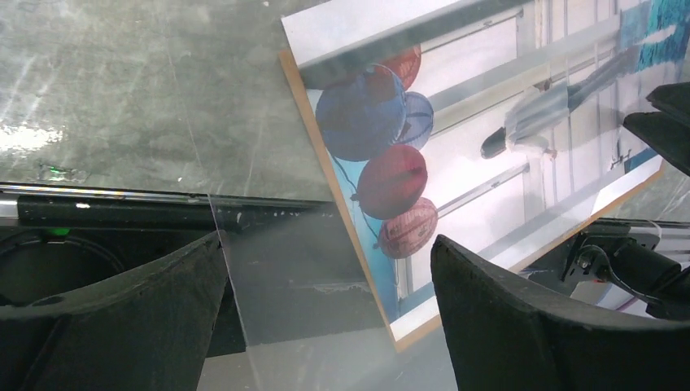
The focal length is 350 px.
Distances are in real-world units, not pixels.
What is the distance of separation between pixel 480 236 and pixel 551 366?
0.294 meters

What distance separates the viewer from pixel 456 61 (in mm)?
253

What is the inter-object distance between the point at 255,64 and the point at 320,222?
0.119 metres

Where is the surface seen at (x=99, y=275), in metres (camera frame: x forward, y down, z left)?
(0.180, 0.040, 0.126)

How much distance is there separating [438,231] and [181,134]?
221 mm

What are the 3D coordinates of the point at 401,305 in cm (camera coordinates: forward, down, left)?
(33.0, 10.2, -5.4)

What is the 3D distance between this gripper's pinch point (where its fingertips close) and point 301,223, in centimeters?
11.3

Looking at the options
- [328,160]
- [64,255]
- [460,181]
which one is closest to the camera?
[64,255]

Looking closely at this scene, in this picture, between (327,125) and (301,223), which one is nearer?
(327,125)

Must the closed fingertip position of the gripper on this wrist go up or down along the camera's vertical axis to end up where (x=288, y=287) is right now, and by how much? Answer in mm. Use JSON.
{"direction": "down", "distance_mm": 53}

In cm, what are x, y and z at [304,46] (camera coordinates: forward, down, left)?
(20.6, -8.9, 2.3)

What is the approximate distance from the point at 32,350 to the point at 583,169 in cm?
44.4

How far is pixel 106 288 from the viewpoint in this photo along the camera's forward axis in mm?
85

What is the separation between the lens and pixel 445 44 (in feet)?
0.798

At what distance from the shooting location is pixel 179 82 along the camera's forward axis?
0.629 feet

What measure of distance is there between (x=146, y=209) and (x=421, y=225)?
20.8 centimetres

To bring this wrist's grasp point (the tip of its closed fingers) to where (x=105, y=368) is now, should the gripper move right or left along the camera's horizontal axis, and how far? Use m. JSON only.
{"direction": "left", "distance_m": 0.043}

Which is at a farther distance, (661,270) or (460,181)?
(661,270)

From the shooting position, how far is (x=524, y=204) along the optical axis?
351mm

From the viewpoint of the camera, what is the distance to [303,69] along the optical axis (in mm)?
211

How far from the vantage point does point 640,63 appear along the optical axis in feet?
1.117

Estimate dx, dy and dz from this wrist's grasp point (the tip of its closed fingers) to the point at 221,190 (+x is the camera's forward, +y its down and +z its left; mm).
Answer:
(77, -22, 73)

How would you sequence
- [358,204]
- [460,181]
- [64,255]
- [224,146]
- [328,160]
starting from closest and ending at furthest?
[64,255] < [224,146] < [328,160] < [358,204] < [460,181]

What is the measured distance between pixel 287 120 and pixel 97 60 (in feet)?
0.337

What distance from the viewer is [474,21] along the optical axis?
0.806ft

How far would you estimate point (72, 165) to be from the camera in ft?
0.615

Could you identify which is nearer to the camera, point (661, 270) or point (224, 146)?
point (224, 146)
